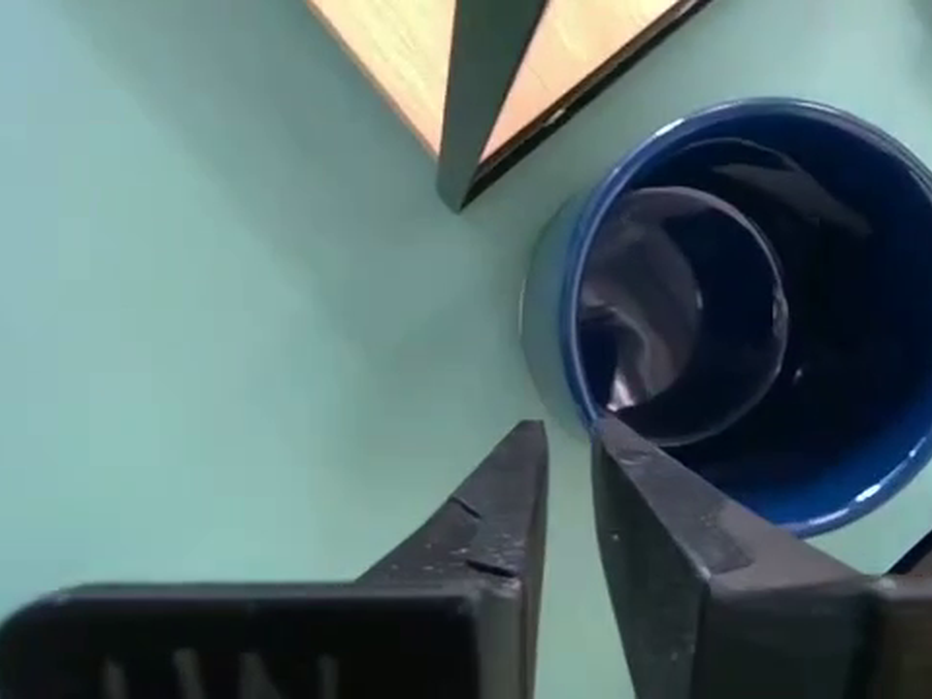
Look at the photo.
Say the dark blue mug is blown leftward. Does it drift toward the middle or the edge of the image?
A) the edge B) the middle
B) the middle
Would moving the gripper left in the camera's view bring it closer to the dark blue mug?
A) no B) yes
A) no
